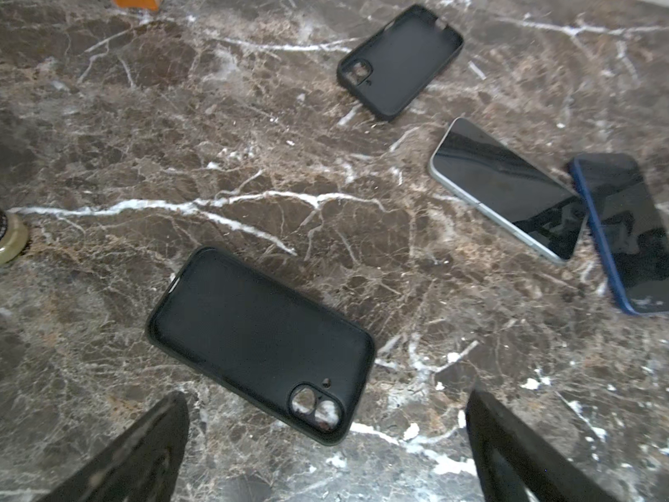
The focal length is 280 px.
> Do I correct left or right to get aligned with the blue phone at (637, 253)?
right
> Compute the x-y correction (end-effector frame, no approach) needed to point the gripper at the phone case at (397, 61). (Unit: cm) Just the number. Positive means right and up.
+7.6, +12.1
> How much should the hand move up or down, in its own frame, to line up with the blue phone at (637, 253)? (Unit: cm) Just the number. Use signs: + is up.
-2.6
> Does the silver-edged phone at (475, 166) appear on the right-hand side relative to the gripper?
Yes.
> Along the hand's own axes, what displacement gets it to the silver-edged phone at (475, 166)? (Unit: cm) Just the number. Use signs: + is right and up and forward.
+13.7, +3.8, +19.8
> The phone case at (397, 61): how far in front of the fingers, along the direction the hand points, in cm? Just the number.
28.0
